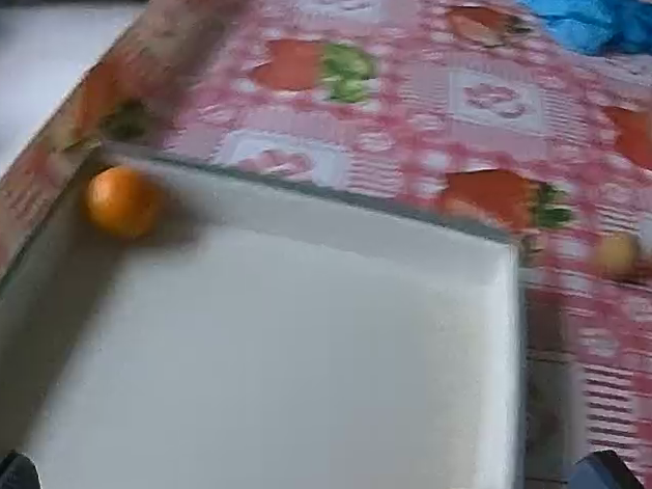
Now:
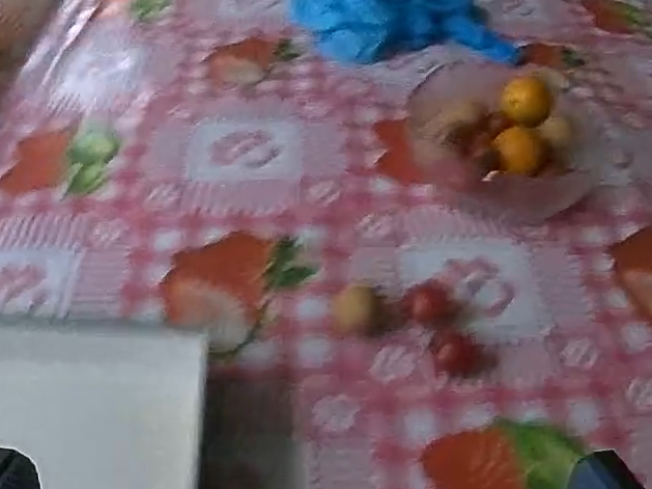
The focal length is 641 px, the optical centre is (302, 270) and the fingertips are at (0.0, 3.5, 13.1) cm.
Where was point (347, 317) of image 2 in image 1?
[610, 260]
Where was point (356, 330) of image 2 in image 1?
[612, 274]
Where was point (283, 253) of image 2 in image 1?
[543, 196]
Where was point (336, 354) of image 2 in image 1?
[595, 292]
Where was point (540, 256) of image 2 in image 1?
out of view
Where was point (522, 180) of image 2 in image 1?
out of view
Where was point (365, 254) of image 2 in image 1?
[611, 213]
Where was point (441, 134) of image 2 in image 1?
out of view
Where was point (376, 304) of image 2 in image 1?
[636, 255]
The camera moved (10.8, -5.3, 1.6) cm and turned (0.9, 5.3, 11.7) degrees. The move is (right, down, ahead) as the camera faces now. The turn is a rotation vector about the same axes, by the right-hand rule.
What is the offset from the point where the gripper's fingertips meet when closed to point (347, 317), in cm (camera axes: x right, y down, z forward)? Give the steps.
Same point in image 1: (610, 260)
Lens distortion: too large to triangulate
Depth ≈ 30.7 cm
Right of the camera = (x − centre x) × depth ÷ focal length = (347 − 302) × 30.7 ÷ 641 = 2.2 cm
Down from the camera = (y − centre y) × depth ÷ focal length = (317 − 270) × 30.7 ÷ 641 = 2.3 cm
From the fingertips = (right, down, depth) − fingertips = (2.2, 2.3, 30.7) − (0.0, 3.5, 13.1) = (2.2, -1.2, 17.6) cm
Between the fingers? no
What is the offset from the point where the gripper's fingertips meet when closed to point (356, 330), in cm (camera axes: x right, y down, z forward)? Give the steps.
Same point in image 1: (612, 274)
Lens distortion: too large to triangulate
Depth ≈ 31.1 cm
Right of the camera = (x − centre x) × depth ÷ focal length = (356 − 302) × 31.1 ÷ 641 = 2.6 cm
Down from the camera = (y − centre y) × depth ÷ focal length = (330 − 270) × 31.1 ÷ 641 = 2.9 cm
From the fingertips = (right, down, depth) − fingertips = (2.6, 2.9, 31.1) − (0.0, 3.5, 13.1) = (2.6, -0.6, 18.0) cm
Between the fingers? no
